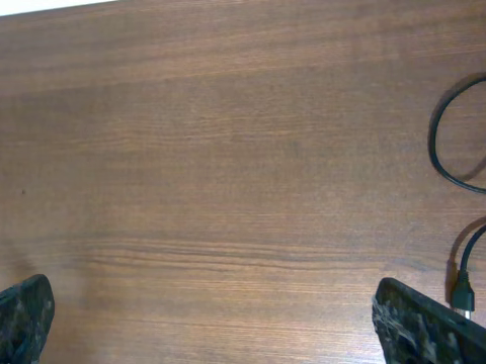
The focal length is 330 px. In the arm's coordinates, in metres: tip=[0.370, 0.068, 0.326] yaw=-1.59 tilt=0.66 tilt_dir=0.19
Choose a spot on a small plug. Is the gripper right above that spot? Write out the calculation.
Small plug: at (463, 296)
Where the gripper would land: (257, 262)
Offset right in the image ~ 0.231 m
Offset up in the image ~ -0.036 m
Image right, in the arm's axes = (cos(yaw), sin(yaw)) = (cos(-1.59), sin(-1.59)) = (-0.019, -1.000)
Image up, in the arm's axes = (-sin(yaw), cos(yaw)) = (1.000, -0.019)
Move = offset right * image right + offset up * image up = 0.231 * (-0.019, -1.000) + (-0.036) * (1.000, -0.019) = (-0.040, -0.230) m
New position = tip + move = (0.370, 0.068) + (-0.040, -0.230) = (0.330, -0.162) m
Length of the move = sqrt((-0.040)**2 + (-0.230)**2) = 0.233 m
Lined up (within 0.02 m)? 0.233 >= 0.02, so no
